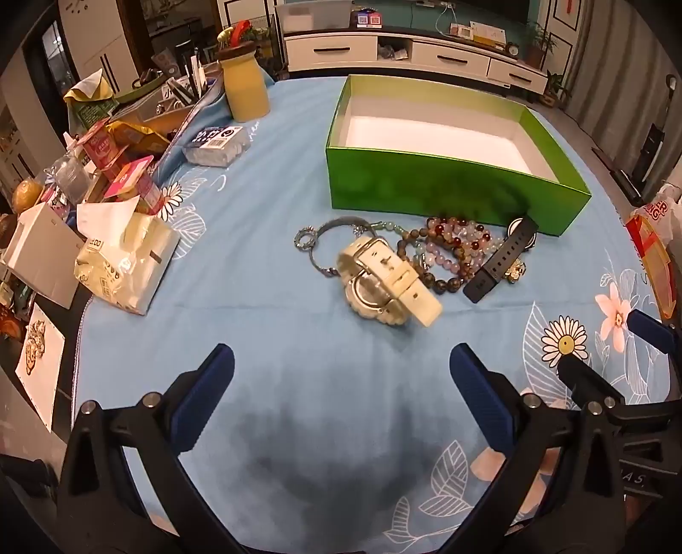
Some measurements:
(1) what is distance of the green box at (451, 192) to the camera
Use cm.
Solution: 21.2 centimeters
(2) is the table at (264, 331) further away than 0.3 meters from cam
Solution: no
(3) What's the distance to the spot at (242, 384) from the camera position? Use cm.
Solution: 17.3 centimeters
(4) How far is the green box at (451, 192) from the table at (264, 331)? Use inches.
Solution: 7.8 inches
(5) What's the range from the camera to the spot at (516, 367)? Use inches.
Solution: 6.6 inches
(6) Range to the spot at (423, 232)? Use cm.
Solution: 22.1 centimeters
